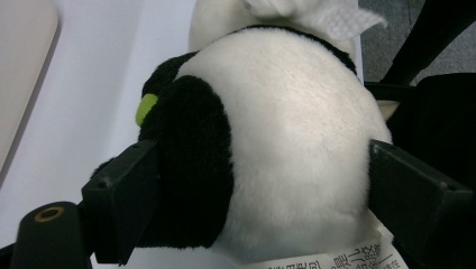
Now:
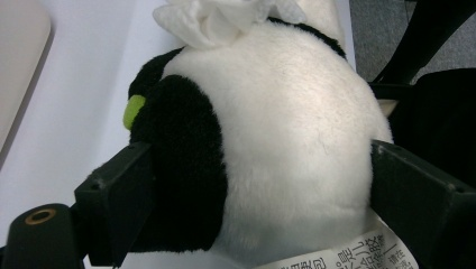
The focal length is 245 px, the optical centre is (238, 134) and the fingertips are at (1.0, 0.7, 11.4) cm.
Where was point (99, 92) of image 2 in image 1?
[107, 89]
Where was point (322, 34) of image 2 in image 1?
[334, 47]
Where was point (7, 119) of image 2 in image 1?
[15, 119]
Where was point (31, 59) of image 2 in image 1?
[39, 58]
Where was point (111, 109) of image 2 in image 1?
[120, 106]
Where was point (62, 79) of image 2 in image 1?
[69, 77]
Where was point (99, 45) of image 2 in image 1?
[107, 42]
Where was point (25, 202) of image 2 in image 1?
[31, 201]
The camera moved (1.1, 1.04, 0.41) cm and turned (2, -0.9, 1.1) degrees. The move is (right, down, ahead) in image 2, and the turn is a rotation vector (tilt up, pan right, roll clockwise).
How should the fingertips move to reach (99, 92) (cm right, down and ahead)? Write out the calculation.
Same point in image 1: (107, 89)
Lens distortion: small
With the camera's turn undone = (107, 89) rotated by (-2, 0.9, -1.1) degrees = (112, 101)
Shift in x = 112 - 99 = 13 px
Pixels from centre = 112 - 238 = -126 px
Depth = (focal length * move right - pixels from centre * move ahead) / shift = (245 * 1.1 - (-126) * 0.41) / 13 = (269.5 - (-51.66)) / 13 = 321.16 / 13 = 24.7 cm
Right of the camera = (x - centre x) * depth / focal length = (99 - 238) * 24.7 / 245 = -14.0 cm
Down from the camera = (y - centre y) * depth / focal length = (92 - 134) * 24.7 / 245 = -4.2 cm
Offset = (right, down, depth) - fingertips = (-14.0, -4.2, 24.7) - (1.0, 0.7, 11.4) = (-15.0, -4.9, 13.3) cm
Would the fingertips close on that exact spot? no
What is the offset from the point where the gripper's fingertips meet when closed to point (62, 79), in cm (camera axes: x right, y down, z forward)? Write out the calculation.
Same point in image 1: (69, 77)
Lens distortion: small
With the camera's turn undone = (69, 77) rotated by (-2, 0.9, -1.1) degrees = (75, 90)
Shift in x = 75 - 62 = 13 px
Pixels from centre = 75 - 238 = -163 px
Depth = (focal length * move right - pixels from centre * move ahead) / shift = (245 * 1.1 - (-163) * 0.41) / 13 = (269.5 - (-66.83)) / 13 = 336.33 / 13 = 25.9 cm
Right of the camera ~ -18.8 cm
Down from the camera ~ -6.0 cm
Offset = (right, down, depth) - fingertips = (-18.8, -6.0, 25.9) - (1.0, 0.7, 11.4) = (-19.8, -6.7, 14.5) cm
Would the fingertips close on that exact spot? no
